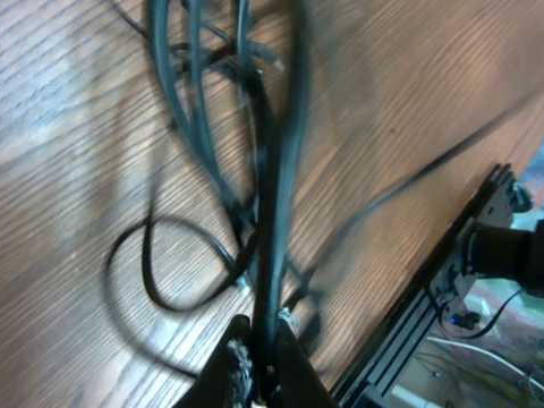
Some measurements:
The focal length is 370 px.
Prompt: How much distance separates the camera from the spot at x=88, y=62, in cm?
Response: It's about 25.3 centimeters away.

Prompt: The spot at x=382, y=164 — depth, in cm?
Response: Roughly 42.2 centimeters from the viewpoint.

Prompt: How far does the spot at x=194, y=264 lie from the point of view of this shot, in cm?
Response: Looks like 30.6 centimeters.

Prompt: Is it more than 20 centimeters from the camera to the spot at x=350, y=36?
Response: yes

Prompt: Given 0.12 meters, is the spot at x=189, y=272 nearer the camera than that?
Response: no

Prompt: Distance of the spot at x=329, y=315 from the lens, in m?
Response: Somewhere near 0.392 meters.

